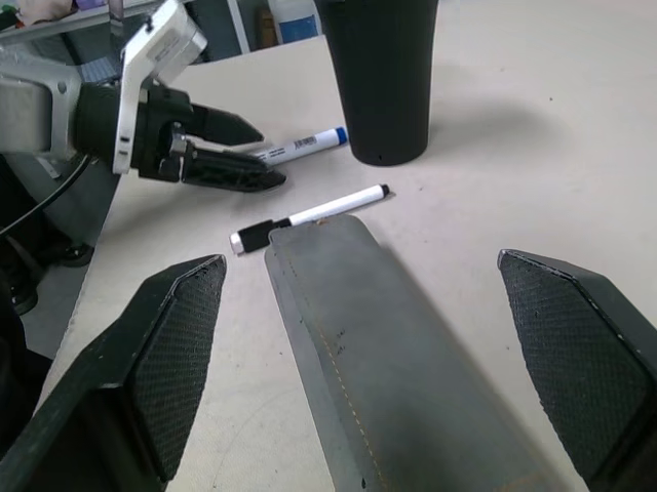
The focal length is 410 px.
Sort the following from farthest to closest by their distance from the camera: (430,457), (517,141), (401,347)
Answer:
(517,141) > (401,347) > (430,457)

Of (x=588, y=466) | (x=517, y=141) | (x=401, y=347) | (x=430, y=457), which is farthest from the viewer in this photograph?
(x=517, y=141)

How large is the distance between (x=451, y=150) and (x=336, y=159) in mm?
93

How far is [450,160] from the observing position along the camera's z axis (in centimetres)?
31.4

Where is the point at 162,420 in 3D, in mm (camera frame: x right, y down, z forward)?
(-26, 29, 66)

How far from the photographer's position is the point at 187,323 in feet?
0.252

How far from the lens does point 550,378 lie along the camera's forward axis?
3.12 inches

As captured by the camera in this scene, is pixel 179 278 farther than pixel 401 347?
No

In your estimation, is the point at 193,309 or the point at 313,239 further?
the point at 313,239

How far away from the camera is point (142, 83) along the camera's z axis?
271 millimetres

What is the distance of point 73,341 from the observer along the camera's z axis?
0.795 ft

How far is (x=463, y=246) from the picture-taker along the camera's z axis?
0.240 meters

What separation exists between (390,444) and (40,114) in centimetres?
27.4

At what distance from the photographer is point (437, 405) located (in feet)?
0.469

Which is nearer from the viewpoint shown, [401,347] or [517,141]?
[401,347]

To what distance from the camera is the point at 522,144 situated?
31.2 centimetres

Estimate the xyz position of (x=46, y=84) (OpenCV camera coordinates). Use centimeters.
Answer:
(-17.0, -9.6, 25.3)

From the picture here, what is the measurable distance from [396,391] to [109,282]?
0.217 m

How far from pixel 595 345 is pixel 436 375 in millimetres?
91

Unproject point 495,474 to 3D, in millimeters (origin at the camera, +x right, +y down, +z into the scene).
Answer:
(52, 71, 122)

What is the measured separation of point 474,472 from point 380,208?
18.6 centimetres

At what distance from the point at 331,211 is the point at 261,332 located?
10.0cm

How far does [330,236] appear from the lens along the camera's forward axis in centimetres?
22.1
